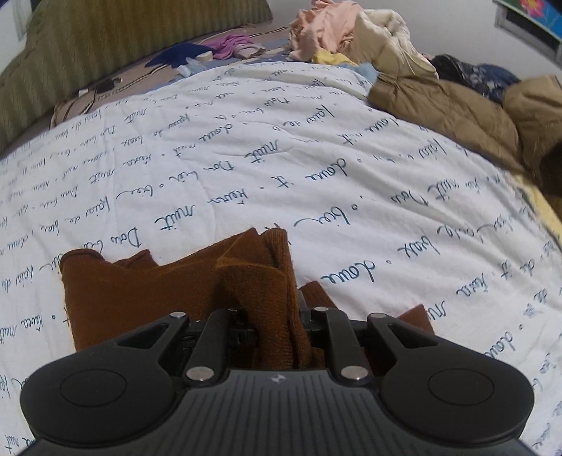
**Question:** What's the camera depth reading for point (418, 89)?
a) 13.4 inches b) 25.1 inches
**Answer:** a)

**Question:** Is the white quilt at (316, 158) out past 8 inches from the camera?
a) No b) Yes
**Answer:** b)

**Question:** What's the z-distance of the tan padded jacket at (449, 116) from the camera?
a) 20.0 inches b) 31.8 inches c) 12.6 inches d) 50.3 inches
**Answer:** c)

**Question:** Which has the lower depth value, the green striped headboard at (105, 42) or point (428, 318)?
a) point (428, 318) b) the green striped headboard at (105, 42)
**Answer:** a)

